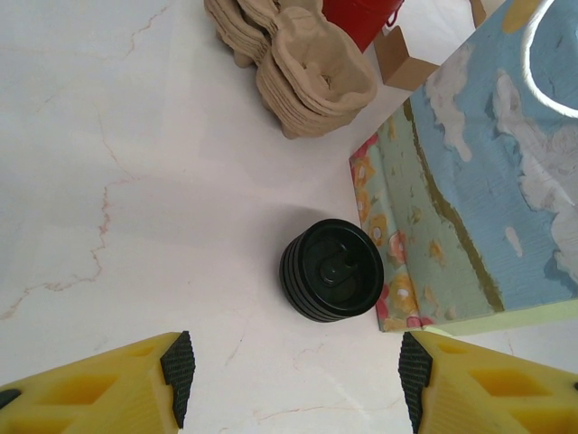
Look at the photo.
1. How much further away from here is the red holder near (x=364, y=16) than the low black ribbed lid disc near (x=332, y=269), in cm? Round it.
roughly 9 centimetres
2. How far is the paper bag near (x=470, y=181) from me, looking through this camera, in cm? Round it.
roughly 26 centimetres
3. How far does the paper bag near (x=470, y=181) sit from the point at (x=381, y=242), in cm? Round it.
roughly 13 centimetres
4. Which would the camera see as farther away: the point at (x=536, y=23) or the point at (x=368, y=203)?
the point at (x=368, y=203)
5. Please report the distance between the lens and the point at (x=432, y=408). Measure in cm. Round it.
roughly 7 centimetres
6. Give me the depth of the point at (x=47, y=131). Measure in cm. Round it.
roughly 32 centimetres
7. If you measured from the camera, how much farther would the point at (x=381, y=242) be than the point at (x=96, y=296), in cm? Round it.
roughly 9 centimetres
